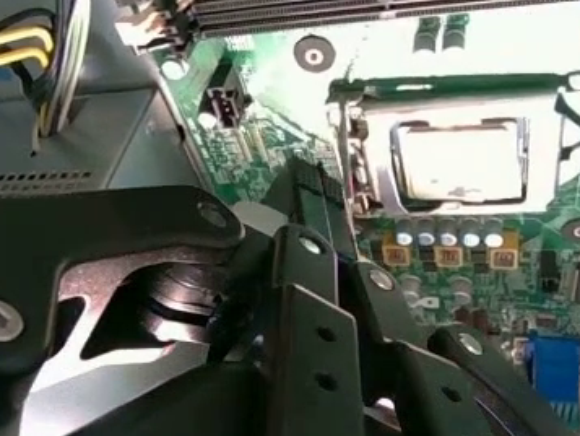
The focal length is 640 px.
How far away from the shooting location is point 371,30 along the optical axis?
17.6cm

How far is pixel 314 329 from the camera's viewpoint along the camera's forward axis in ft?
0.31

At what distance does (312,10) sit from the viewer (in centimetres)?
16.7

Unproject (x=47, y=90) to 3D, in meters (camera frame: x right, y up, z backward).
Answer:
(-0.073, 0.038, -0.192)

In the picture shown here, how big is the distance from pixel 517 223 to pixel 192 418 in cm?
17.0

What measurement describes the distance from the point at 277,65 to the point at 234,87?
14 mm

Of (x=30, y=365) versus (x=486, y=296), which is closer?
(x=30, y=365)

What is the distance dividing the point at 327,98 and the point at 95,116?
0.263ft

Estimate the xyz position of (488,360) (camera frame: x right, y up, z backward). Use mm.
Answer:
(37, -26, -119)

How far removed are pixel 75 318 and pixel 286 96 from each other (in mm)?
121

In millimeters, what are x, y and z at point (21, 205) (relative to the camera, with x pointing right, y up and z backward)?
(-39, 2, -93)

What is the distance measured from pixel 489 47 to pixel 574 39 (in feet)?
0.07

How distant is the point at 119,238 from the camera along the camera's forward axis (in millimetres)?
98

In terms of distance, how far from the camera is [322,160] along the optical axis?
21.7cm

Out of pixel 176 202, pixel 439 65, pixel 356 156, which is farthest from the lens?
pixel 356 156

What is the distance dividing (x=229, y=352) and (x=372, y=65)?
104mm

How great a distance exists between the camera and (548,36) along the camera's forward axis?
0.17m

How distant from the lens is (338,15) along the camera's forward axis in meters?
0.17

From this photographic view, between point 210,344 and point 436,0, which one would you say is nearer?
point 210,344

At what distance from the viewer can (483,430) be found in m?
0.09

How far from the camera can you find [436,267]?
9.75 inches

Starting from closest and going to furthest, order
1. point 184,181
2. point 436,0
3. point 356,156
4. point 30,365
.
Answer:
point 30,365 < point 436,0 < point 356,156 < point 184,181
